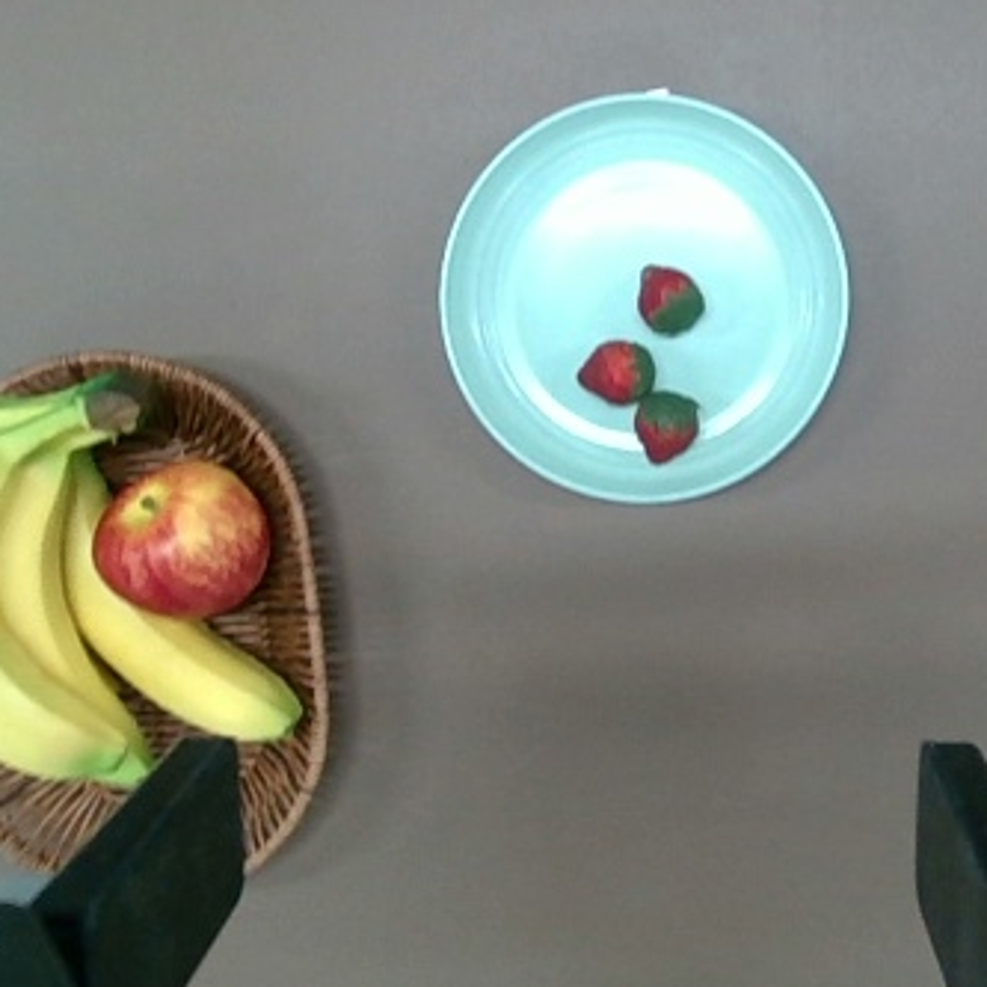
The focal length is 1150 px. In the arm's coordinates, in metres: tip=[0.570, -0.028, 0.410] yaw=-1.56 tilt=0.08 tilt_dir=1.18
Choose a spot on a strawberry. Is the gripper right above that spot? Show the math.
Strawberry: at (668, 416)
Where the gripper would land: (695, 412)
Offset right in the picture: about -0.013 m
Offset up in the picture: about 0.000 m
Picture right, in the arm's axes = (cos(yaw), sin(yaw)) = (cos(-1.56), sin(-1.56)) = (0.011, -1.000)
Picture up, in the arm's axes = (-sin(yaw), cos(yaw)) = (1.000, 0.011)
Move = offset right * picture right + offset up * picture up = -0.013 * (0.011, -1.000) + 0.000 * (1.000, 0.011) = (0.000, 0.013) m
Target = tip + move = (0.570, -0.028) + (0.000, 0.013) = (0.570, -0.015) m
Length of the move = sqrt(0.000^2 + 0.013^2) = 0.013 m
Lined up (within 0.02 m)? 0.013 < 0.02, so yes
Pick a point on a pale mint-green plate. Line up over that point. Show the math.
Pale mint-green plate: at (623, 185)
Where the gripper would land: (695, 412)
Offset right in the picture: about -0.034 m
Offset up in the picture: about 0.112 m
Picture right, in the arm's axes = (cos(yaw), sin(yaw)) = (cos(-1.56), sin(-1.56)) = (0.011, -1.000)
Picture up, in the arm's axes = (-sin(yaw), cos(yaw)) = (1.000, 0.011)
Move = offset right * picture right + offset up * picture up = -0.034 * (0.011, -1.000) + 0.112 * (1.000, 0.011) = (0.112, 0.035) m
Target = tip + move = (0.570, -0.028) + (0.112, 0.035) = (0.682, 0.007) m
Length of the move = sqrt(0.112^2 + 0.035^2) = 0.117 m
Lined up to begin with (within 0.02 m)? 0.117 >= 0.02, so no
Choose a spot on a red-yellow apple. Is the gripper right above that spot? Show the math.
Red-yellow apple: at (182, 540)
Where the gripper would land: (695, 412)
Offset right in the picture: about -0.237 m
Offset up in the picture: about -0.050 m
Picture right, in the arm's axes = (cos(yaw), sin(yaw)) = (cos(-1.56), sin(-1.56)) = (0.011, -1.000)
Picture up, in the arm's axes = (-sin(yaw), cos(yaw)) = (1.000, 0.011)
Move = offset right * picture right + offset up * picture up = -0.237 * (0.011, -1.000) + (-0.050) * (1.000, 0.011) = (-0.053, 0.236) m
Target = tip + move = (0.570, -0.028) + (-0.053, 0.236) = (0.517, 0.208) m
Length of the move = sqrt((-0.053)^2 + 0.236^2) = 0.242 m
Lined up (within 0.02 m)? 0.242 >= 0.02, so no
